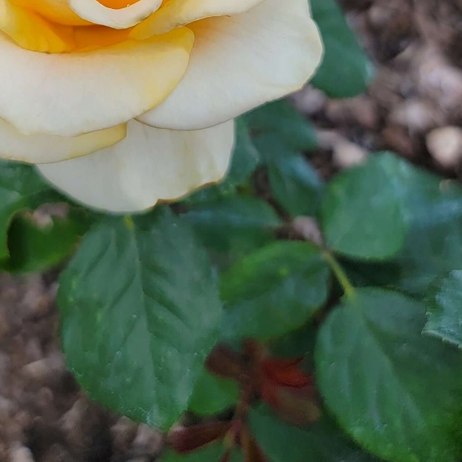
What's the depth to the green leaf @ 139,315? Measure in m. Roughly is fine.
around 0.23 m
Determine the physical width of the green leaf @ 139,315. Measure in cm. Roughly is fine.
around 4 cm
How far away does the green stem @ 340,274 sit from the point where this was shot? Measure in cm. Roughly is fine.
around 25 cm
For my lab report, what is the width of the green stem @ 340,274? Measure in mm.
around 2 mm
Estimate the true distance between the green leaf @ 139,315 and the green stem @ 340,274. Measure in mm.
around 54 mm
